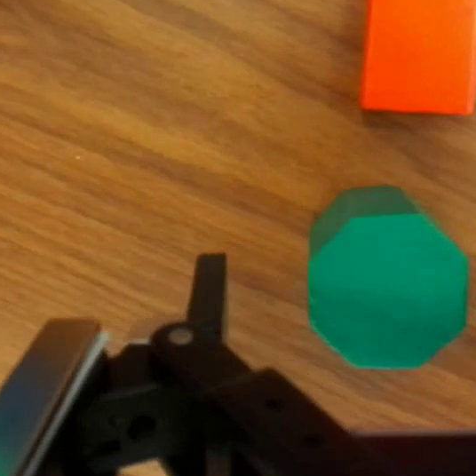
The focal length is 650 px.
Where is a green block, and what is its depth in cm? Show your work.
Pixel: (389, 267)
Edges: (309, 277), (468, 277)
Span in the image = 468 − 309 = 159 px
Physical span ≈ 3.7 cm
Distance from the camera = focal length × physical span / span in the image = 650 × 3.7 / 159 = 15.1 cm
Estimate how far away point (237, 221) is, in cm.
20.9
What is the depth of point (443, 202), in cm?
20.1
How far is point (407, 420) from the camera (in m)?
0.218
